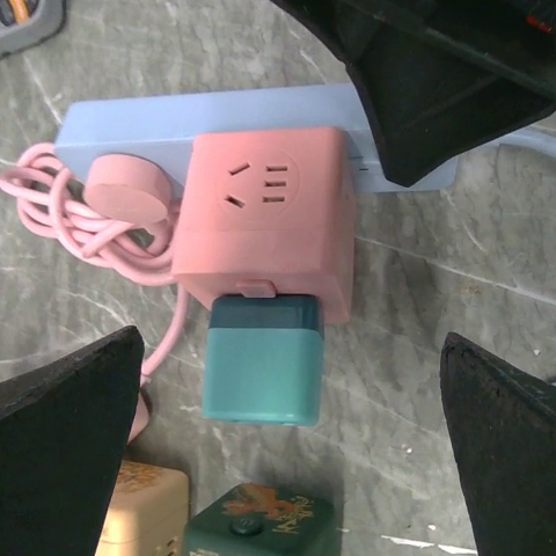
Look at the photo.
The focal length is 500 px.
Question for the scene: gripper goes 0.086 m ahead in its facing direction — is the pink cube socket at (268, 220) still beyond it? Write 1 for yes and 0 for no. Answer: 0
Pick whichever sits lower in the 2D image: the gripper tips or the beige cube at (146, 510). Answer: In the 2D image, the beige cube at (146, 510) appears lower than the gripper tips.
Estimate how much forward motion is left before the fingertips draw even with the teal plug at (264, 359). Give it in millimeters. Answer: Looks like 8 mm.
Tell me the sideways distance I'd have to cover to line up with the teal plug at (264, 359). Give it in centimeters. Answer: Looks like 1.0 cm to the left.
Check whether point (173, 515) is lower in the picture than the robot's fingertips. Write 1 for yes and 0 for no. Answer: 1.
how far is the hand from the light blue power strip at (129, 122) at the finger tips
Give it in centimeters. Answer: Distance is 12.8 cm.
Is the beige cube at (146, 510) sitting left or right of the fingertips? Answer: Pretty sure it's left.
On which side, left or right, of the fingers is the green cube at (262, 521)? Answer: Left.
